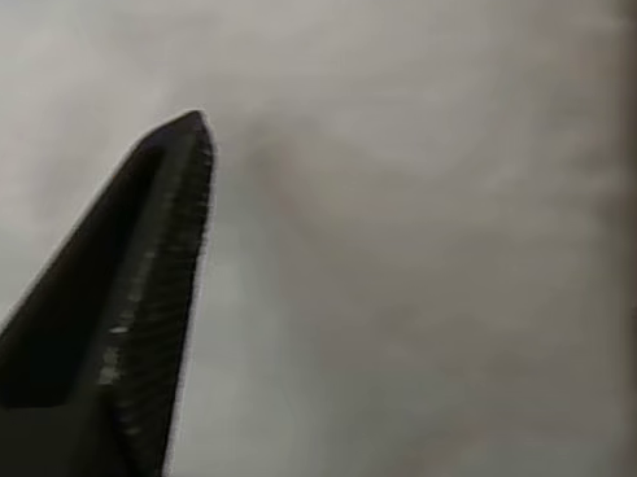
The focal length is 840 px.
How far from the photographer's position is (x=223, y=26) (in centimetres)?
13.6

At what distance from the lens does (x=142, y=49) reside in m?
0.143

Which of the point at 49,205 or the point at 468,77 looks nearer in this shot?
the point at 468,77

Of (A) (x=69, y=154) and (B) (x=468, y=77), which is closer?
(B) (x=468, y=77)

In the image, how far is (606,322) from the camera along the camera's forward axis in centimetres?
12.8

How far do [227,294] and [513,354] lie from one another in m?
0.050

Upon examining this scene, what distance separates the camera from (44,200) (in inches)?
6.21

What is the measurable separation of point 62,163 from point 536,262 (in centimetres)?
8.7

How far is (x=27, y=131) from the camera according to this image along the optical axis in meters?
0.157

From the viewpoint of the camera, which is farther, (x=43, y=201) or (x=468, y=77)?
(x=43, y=201)

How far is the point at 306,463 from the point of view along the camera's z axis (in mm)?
150

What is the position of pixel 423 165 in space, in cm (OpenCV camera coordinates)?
(1.7, -1.1, 12.8)

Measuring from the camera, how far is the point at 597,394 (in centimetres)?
12.9

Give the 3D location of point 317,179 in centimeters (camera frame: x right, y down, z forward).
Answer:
(0.0, -1.0, 13.5)

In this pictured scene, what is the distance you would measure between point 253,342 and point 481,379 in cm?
4.0

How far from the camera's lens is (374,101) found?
0.128 m

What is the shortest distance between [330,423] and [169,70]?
6.6cm

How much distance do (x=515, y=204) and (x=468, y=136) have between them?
0.041 ft

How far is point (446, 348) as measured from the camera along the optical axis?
134 millimetres

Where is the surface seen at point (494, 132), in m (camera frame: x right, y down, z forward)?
(0.027, -0.016, 0.123)

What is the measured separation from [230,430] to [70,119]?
0.063 m
